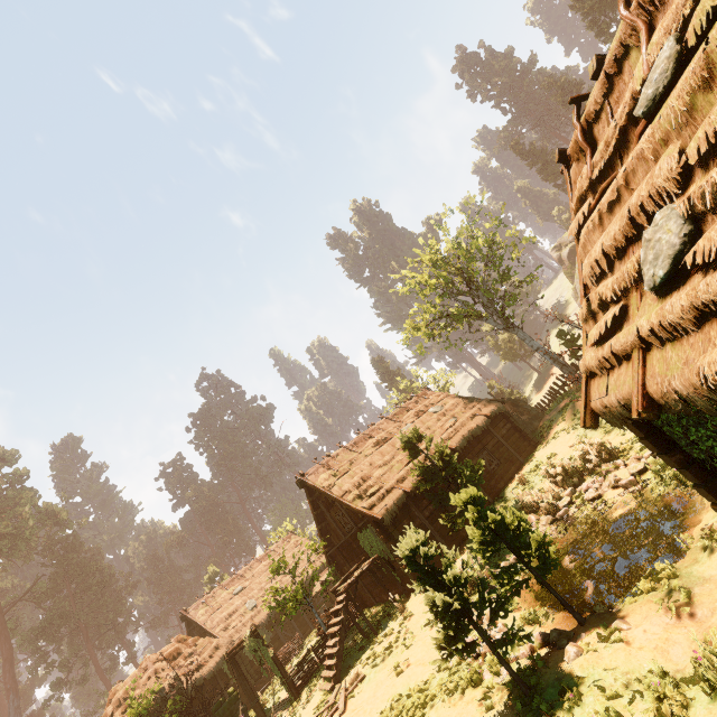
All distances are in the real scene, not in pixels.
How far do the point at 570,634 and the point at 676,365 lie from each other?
679 centimetres

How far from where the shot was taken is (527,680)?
24.0 feet

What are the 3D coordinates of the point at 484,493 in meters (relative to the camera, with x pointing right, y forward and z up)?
(6.78, 19.28, -7.26)

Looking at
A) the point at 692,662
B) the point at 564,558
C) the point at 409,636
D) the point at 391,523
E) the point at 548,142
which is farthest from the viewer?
the point at 548,142

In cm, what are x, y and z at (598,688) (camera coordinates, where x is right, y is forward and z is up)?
(414, 617, -568)

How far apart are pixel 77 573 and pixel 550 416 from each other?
64664 mm

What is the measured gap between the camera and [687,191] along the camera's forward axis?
4555mm

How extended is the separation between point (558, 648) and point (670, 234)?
27.9 feet

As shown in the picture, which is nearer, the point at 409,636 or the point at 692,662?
the point at 692,662

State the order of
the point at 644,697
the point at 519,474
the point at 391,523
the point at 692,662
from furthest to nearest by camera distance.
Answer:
the point at 519,474 > the point at 391,523 > the point at 644,697 > the point at 692,662

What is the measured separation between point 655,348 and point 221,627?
3373 cm

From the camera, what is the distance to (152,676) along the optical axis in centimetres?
1964

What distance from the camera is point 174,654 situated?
2281 centimetres

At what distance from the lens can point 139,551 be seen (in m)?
78.9

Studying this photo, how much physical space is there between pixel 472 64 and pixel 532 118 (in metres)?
16.3

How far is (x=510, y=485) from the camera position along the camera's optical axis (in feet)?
64.1

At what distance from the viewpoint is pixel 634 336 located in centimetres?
539

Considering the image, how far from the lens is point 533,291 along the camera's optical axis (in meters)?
75.9

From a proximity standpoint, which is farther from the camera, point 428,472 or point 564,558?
point 428,472

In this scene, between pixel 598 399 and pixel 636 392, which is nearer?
pixel 636 392

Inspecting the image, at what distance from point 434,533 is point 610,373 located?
13.2 m

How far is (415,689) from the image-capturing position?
33.1ft

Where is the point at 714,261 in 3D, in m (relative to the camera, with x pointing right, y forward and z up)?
(3.98, 4.01, 1.08)
